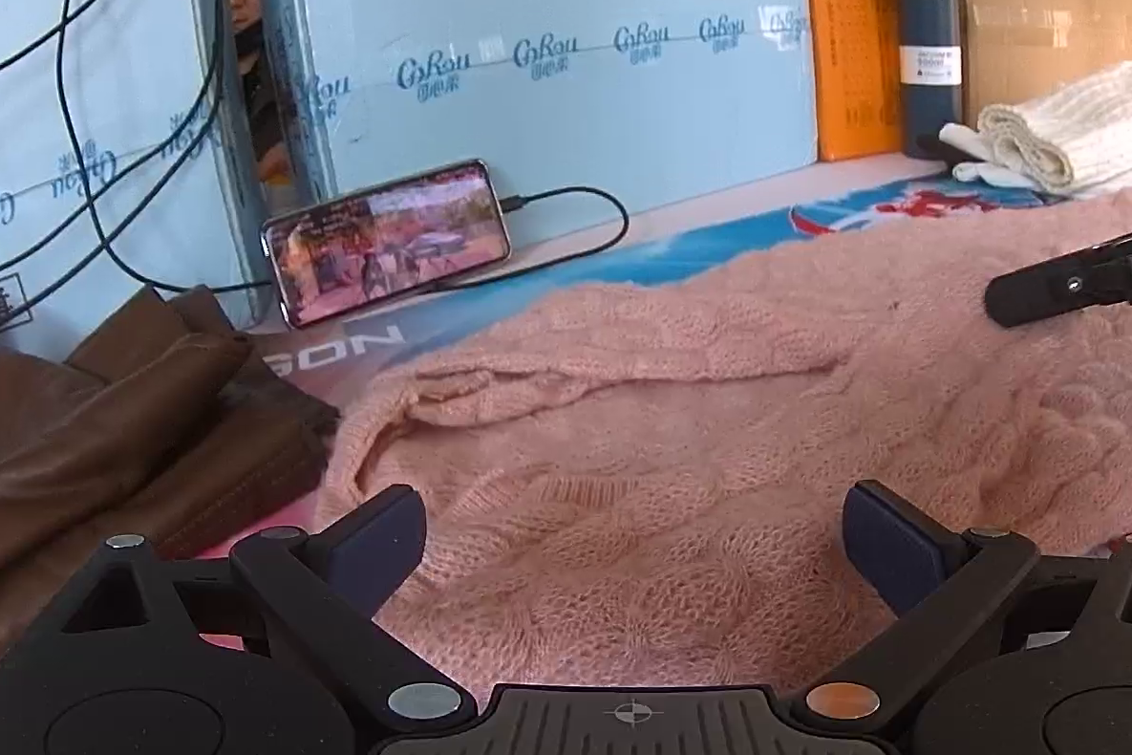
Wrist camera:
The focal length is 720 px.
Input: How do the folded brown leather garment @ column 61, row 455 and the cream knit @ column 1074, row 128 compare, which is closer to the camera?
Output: The folded brown leather garment, I think.
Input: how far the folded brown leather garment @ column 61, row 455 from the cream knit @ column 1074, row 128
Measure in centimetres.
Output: Estimated: 64.5 cm.
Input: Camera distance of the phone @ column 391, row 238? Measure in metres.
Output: Depth: 0.437 m.
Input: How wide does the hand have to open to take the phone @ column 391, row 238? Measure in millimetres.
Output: Somewhere near 73 mm.
